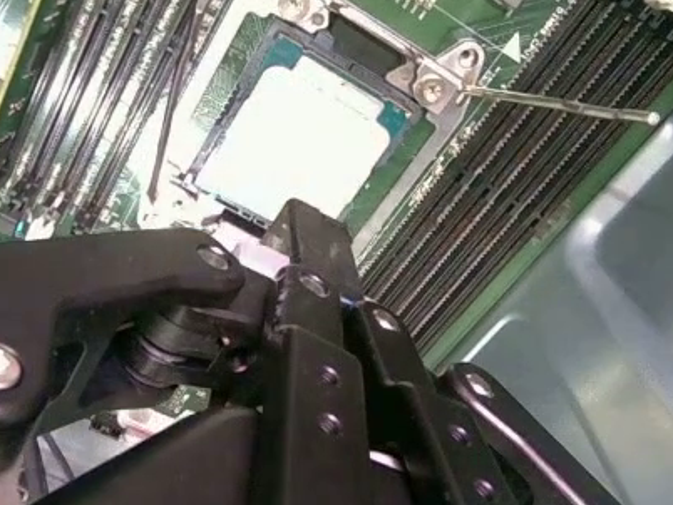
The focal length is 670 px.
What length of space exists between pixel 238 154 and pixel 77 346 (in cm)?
11.5

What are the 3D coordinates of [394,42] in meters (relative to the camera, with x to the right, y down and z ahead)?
(0.015, -0.058, 0.188)

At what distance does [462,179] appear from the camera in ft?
0.698

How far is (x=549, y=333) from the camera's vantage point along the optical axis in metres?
0.215

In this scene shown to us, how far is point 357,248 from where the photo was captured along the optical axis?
0.739 ft

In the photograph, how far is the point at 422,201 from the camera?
219 mm

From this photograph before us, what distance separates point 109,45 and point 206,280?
11.2cm

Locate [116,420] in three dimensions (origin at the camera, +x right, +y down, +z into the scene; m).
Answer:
(-0.089, 0.068, 0.258)

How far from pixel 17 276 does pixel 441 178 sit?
0.156 m

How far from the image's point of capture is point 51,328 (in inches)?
3.02

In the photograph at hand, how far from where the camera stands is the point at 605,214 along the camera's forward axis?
222 mm

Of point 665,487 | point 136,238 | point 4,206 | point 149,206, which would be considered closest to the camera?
point 136,238

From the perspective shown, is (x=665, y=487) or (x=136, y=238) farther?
(x=665, y=487)

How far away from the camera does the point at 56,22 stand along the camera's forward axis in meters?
0.173

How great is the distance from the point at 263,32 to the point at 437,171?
0.069 metres

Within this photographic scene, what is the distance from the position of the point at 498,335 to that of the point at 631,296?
52mm

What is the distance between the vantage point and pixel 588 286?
0.694ft

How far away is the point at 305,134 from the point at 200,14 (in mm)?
45

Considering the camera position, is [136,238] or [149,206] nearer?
[136,238]

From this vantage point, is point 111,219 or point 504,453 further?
point 111,219

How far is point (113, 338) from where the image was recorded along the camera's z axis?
10.8 centimetres

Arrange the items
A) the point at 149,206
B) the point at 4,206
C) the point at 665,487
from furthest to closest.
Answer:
the point at 149,206 → the point at 4,206 → the point at 665,487

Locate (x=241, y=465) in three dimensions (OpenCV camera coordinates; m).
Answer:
(-0.012, 0.026, 0.079)
